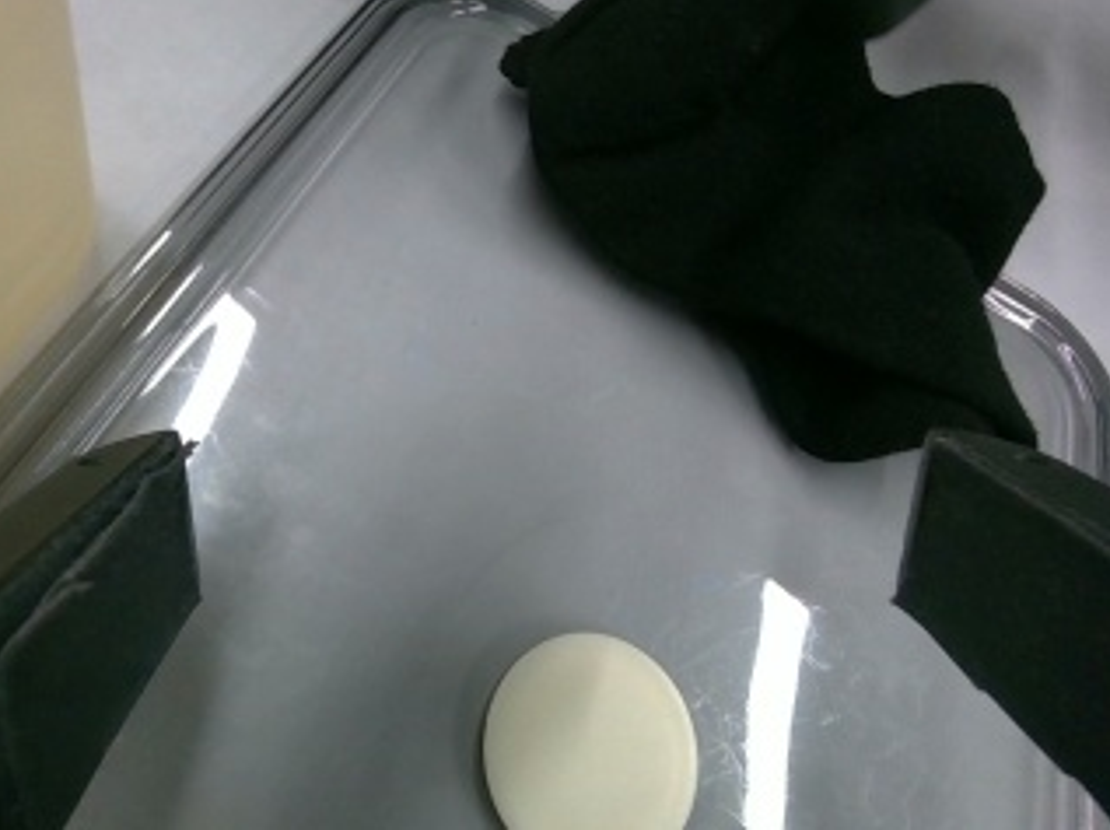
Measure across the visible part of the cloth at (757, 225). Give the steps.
Actual size ~ 9.1 cm
Opposite edges: (572, 225), (1024, 225)
Apparent size = 1024 - 572 = 452 px
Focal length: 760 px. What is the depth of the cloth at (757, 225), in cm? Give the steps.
Depth = focal length * actual size / apparent size = 760 * 9.1 / 452 = 15.3 cm
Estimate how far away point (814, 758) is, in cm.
13.0
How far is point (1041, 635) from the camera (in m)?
0.07
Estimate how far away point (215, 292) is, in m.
0.13
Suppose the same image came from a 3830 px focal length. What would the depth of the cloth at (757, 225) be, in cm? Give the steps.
Depth = focal length * actual size / apparent size = 3830 * 9.1 / 452 = 77.1 cm
